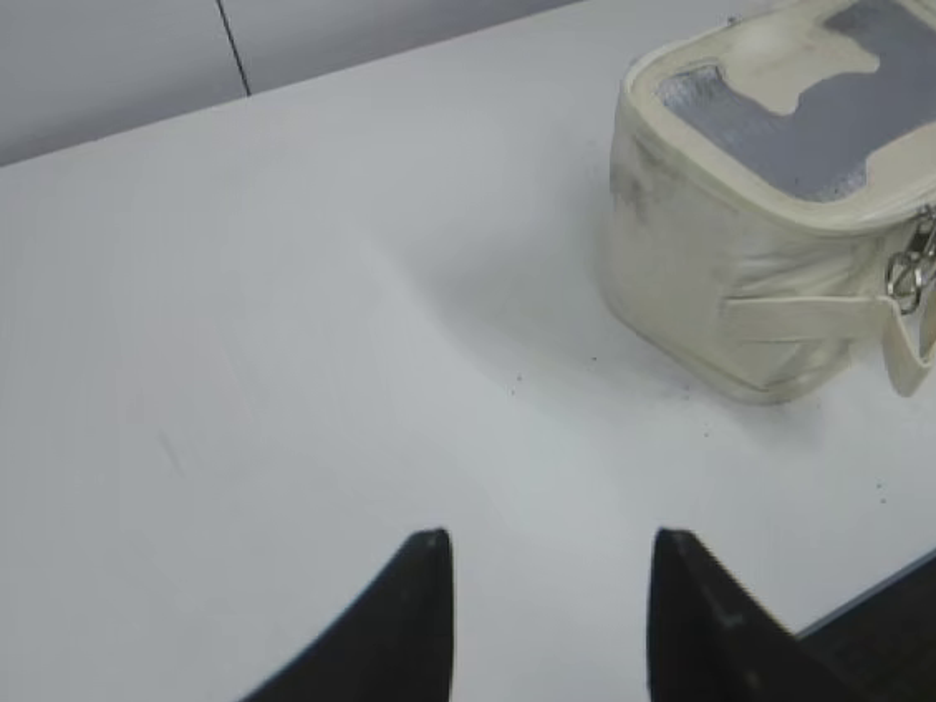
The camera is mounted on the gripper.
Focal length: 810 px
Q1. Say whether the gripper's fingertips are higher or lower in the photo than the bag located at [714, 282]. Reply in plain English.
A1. In the photo, the gripper's fingertips appear lower than the bag located at [714, 282].

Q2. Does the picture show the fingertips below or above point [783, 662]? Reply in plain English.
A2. The fingertips appear above point [783, 662] in the picture.

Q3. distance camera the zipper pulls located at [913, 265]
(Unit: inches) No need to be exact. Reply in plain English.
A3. It's 15 in away.

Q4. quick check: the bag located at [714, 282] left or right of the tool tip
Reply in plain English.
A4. Right.

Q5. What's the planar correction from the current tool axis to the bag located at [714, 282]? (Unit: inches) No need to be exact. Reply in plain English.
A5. Move 3 in right and 1 in down.

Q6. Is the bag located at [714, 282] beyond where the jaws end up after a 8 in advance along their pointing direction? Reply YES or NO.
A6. YES

